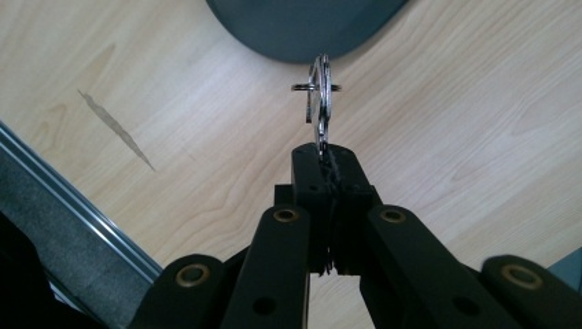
<question>Estimate the real-world distance between the spot at <557, 288> and the spot at <531, 232>. Give it in meters. Round it. Tell me briefly.</question>
<answer>roughly 0.27 m</answer>
<question>Estimate how far from the lens the spot at <89, 298> is. Give it in meters. Round it. Tell me briefly.</question>
<answer>Somewhere near 1.04 m.</answer>
<question>Now find how far the spot at <173, 144> is from the spot at <383, 117>. Give it in meters. Round it. Tell me briefly.</question>
<answer>Close to 0.18 m.</answer>
<question>Which is further off, the spot at <557, 288> or the spot at <383, 117>? Tell me briefly.</question>
<answer>The spot at <383, 117>, I'd say.</answer>
<question>Say the depth of the spot at <531, 232>. Give it in meters. Round it. Tell me briefly.</question>
<answer>Roughly 0.26 m.</answer>
